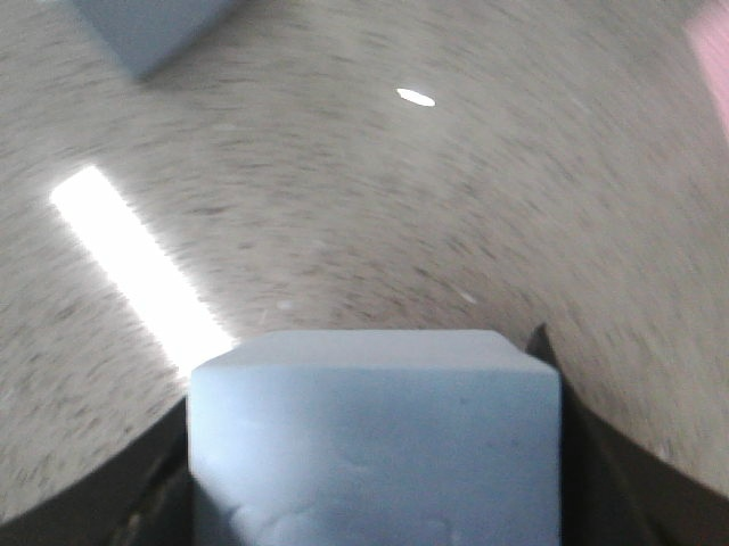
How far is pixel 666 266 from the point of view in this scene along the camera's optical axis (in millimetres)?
230

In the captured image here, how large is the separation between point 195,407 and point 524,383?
5.2 cm

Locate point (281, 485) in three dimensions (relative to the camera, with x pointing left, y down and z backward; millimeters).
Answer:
(13, 36, -90)

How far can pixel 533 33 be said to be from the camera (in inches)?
9.26

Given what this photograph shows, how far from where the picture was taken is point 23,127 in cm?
21.4

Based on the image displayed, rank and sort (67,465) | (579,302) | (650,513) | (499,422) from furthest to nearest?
(579,302), (67,465), (499,422), (650,513)

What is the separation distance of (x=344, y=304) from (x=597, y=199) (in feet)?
0.37

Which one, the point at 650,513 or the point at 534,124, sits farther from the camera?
the point at 534,124

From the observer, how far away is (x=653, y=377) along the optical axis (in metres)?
0.23

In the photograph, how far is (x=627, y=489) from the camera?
7.1 centimetres

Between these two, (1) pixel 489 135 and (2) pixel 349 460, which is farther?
(1) pixel 489 135

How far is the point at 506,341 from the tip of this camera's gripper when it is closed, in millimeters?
37

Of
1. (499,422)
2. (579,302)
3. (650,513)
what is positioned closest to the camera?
(650,513)

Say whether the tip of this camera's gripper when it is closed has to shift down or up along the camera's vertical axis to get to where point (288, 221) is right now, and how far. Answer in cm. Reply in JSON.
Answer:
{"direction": "up", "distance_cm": 4.7}

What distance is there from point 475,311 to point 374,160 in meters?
0.07

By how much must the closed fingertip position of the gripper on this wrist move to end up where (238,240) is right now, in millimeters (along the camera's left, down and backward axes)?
(50, -39, -98)

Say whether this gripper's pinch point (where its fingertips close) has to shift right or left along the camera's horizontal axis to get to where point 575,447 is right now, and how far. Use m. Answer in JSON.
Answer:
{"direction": "right", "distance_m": 0.029}

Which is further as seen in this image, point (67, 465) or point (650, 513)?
point (67, 465)

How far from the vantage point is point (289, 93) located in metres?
0.22

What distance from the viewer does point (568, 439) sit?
0.283 feet

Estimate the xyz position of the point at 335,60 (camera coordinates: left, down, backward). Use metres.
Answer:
(0.010, -0.080, -0.227)

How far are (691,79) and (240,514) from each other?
9.76 inches

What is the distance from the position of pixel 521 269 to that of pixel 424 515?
15.0 centimetres

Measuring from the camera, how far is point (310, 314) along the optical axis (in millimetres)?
214

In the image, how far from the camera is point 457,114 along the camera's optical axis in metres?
0.23

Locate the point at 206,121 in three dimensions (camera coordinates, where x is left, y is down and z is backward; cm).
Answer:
(6.0, -5.4, -22.0)

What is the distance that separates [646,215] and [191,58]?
193 mm
